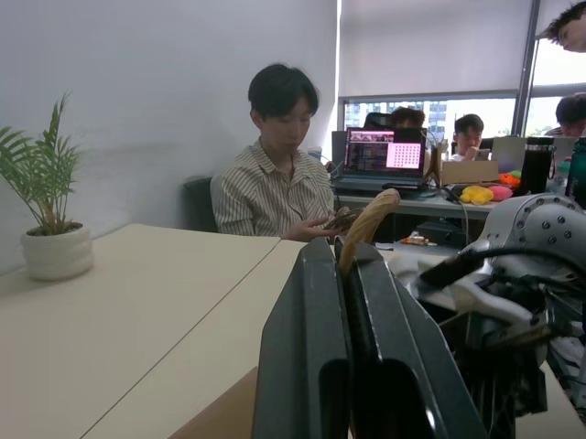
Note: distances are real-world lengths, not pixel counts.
**Now find how far pixel [373, 141] is from pixel [306, 281].**
1.417 metres.

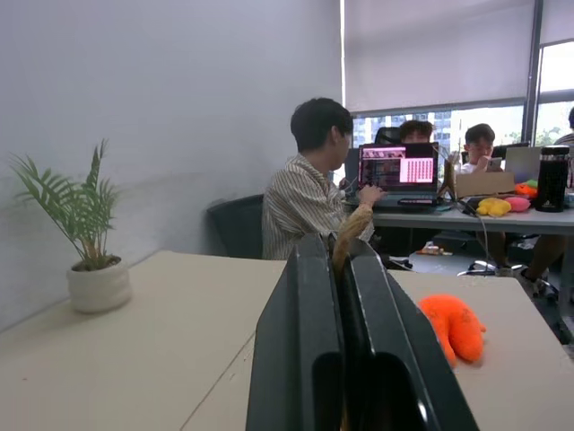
**Now find how far pixel [280, 236] is from pixel [342, 129].**
0.370 metres.

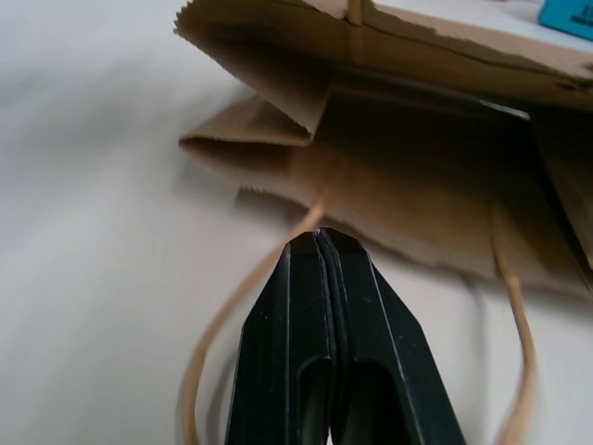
**Now find how far pixel [325, 297] is from pixel [338, 421].**
0.021 metres.

